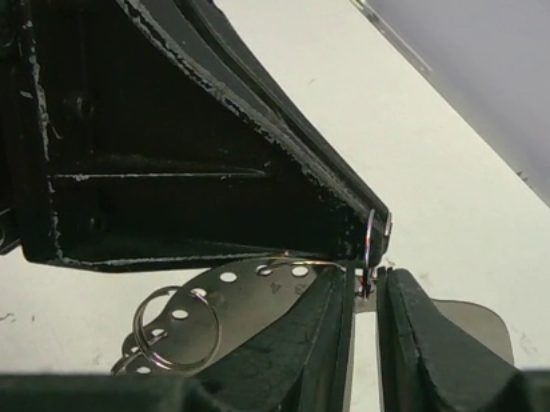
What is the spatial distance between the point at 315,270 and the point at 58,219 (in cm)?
6.0

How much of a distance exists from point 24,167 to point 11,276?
34.1cm

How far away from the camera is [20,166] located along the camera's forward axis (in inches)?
5.28

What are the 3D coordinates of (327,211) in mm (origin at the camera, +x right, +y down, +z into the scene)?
(13, 1, 139)

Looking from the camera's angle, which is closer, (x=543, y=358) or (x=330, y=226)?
(x=330, y=226)

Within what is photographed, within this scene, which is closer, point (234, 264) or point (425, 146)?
point (234, 264)

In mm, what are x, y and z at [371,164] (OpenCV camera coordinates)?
(110, -47, 647)

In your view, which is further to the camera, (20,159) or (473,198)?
(473,198)

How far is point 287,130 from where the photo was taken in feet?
0.446

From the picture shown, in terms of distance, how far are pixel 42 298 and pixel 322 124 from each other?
1.153 ft

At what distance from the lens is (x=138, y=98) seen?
0.441 feet

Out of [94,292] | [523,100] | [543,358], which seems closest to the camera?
[94,292]

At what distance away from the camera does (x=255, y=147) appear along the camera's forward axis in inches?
5.36

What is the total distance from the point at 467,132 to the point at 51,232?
2.298ft

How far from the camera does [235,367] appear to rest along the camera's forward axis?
0.082 meters

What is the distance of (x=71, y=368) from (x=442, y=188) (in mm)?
432

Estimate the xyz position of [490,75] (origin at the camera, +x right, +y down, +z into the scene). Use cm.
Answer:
(29.9, -18.2, 76.6)

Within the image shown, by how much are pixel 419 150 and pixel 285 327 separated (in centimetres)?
63.0

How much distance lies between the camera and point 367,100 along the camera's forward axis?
72.8 centimetres

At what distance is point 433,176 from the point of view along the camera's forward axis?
2.201 feet

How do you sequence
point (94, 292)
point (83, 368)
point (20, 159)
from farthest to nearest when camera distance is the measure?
point (94, 292) → point (83, 368) → point (20, 159)

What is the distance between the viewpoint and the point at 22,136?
0.429ft

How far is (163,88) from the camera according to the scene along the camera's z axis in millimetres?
133
